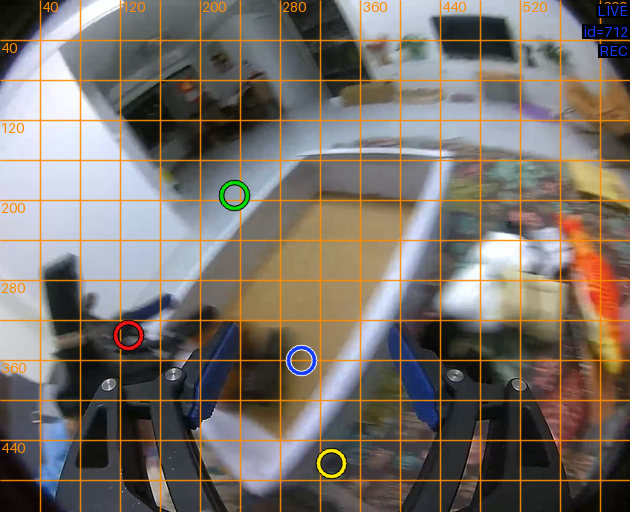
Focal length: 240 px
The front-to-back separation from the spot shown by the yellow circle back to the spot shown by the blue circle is 3.8 inches.
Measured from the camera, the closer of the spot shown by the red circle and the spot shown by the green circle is the spot shown by the red circle.
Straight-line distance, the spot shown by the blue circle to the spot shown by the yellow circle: 5.7 inches.
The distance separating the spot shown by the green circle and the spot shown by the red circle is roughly 90.9 inches.
